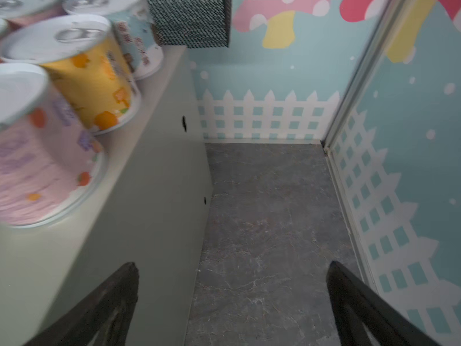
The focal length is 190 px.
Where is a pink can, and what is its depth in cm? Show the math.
Pixel: (34, 160)
Edge pixels: (32, 65), (32, 226)
Size in pixels = 226 − 65 = 161 px
Actual size ≈ 9.1 cm
Depth = focal length × actual size / size in pixels = 190 × 9.1 / 161 = 10.7 cm
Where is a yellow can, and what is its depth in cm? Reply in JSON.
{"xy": [68, 43], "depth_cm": 13.7}
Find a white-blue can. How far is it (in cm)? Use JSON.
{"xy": [128, 13], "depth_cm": 17.6}
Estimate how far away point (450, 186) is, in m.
0.284
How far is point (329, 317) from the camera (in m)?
0.373
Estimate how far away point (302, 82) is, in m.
0.519
